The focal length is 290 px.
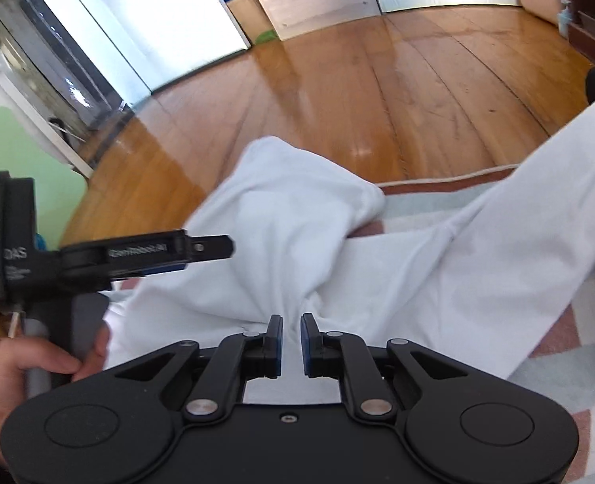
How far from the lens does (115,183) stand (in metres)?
0.816

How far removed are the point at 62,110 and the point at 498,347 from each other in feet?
9.234

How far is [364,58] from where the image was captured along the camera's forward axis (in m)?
0.646

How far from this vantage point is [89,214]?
2.588 ft

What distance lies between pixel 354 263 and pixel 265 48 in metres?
1.143

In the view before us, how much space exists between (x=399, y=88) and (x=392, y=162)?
23.0 centimetres

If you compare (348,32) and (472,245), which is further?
(348,32)

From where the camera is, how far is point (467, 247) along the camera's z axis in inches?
8.63

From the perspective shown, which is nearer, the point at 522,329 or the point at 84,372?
the point at 84,372

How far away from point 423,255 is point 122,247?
0.735ft

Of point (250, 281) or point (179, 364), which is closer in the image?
point (179, 364)

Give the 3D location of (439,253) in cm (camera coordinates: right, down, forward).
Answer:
(12.0, 0.9, 23.2)

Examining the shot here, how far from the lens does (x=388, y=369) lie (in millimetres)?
82

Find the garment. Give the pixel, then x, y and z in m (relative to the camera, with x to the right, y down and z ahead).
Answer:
(293, 234), at (-0.005, -0.009, 0.356)

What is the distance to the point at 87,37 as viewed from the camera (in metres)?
1.105

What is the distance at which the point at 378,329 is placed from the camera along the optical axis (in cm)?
23.5

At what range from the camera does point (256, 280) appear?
0.325 metres

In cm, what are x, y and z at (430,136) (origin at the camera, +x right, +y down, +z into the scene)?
(20.0, -16.0, 39.6)
